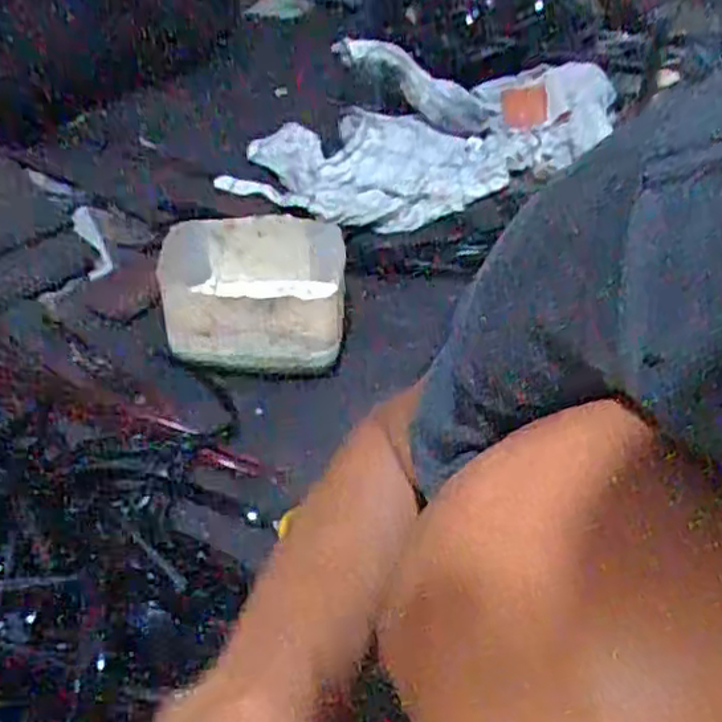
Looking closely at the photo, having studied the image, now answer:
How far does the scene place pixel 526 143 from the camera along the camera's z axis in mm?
1025

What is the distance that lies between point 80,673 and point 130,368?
0.293 metres

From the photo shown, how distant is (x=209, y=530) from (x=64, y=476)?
12.0 cm

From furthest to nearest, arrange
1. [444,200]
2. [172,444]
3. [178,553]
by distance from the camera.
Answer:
1. [444,200]
2. [172,444]
3. [178,553]

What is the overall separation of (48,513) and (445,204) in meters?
0.584

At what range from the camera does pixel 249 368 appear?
31.54 inches

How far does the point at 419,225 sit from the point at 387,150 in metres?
0.125

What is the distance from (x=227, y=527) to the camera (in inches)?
26.60

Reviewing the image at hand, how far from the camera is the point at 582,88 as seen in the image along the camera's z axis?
3.379 feet

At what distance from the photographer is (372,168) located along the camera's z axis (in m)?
1.011

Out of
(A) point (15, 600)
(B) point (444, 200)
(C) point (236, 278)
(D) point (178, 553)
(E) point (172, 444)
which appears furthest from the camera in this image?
(B) point (444, 200)

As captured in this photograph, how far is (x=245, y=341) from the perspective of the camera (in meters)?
0.784

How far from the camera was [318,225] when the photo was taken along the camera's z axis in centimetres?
89.4

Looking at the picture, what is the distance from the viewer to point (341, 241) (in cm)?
89.8

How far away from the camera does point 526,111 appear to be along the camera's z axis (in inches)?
40.83

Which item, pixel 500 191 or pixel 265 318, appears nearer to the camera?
pixel 265 318

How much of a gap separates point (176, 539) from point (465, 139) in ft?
2.162

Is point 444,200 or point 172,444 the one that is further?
point 444,200

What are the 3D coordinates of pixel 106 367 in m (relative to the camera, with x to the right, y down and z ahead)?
(-0.232, 0.006, 0.761)

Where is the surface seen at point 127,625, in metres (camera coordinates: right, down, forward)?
(-0.169, 0.192, 0.592)

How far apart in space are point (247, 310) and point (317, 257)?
0.509 ft

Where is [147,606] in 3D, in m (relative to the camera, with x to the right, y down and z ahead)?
(-0.159, 0.183, 0.609)
